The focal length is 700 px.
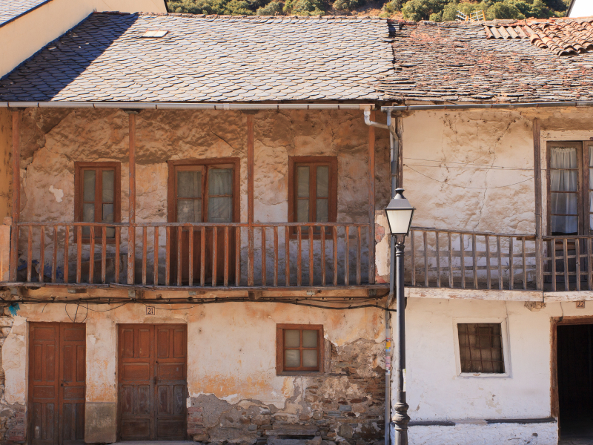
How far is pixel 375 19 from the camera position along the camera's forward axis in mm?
13484

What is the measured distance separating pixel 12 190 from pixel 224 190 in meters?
3.06

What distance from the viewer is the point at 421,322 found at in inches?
385

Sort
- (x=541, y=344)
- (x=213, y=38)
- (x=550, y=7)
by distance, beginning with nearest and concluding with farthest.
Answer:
(x=541, y=344)
(x=213, y=38)
(x=550, y=7)

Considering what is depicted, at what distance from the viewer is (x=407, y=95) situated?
9.20m

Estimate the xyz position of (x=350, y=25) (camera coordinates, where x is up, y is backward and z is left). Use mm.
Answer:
(3741, -13220, -1042)

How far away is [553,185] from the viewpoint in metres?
10.2

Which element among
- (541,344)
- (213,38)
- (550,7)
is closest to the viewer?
(541,344)

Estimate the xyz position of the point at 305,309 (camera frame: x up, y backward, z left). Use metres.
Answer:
(-1.26, -10.12, -0.13)

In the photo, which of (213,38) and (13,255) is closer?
(13,255)

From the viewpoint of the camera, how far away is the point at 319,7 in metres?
31.7

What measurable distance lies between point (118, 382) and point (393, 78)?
19.6 feet

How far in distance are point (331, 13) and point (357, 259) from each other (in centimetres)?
2331

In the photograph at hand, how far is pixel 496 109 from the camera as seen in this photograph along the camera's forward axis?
953cm

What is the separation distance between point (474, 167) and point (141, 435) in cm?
629

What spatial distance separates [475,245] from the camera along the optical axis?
9402 mm

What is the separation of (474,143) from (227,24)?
5.87 metres

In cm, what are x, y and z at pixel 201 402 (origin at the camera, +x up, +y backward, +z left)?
(-259, -1023, 135)

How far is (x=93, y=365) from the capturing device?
1046 centimetres

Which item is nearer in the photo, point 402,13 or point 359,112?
point 359,112

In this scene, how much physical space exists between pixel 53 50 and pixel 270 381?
6602mm

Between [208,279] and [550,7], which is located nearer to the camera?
[208,279]

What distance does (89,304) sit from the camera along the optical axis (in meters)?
10.5
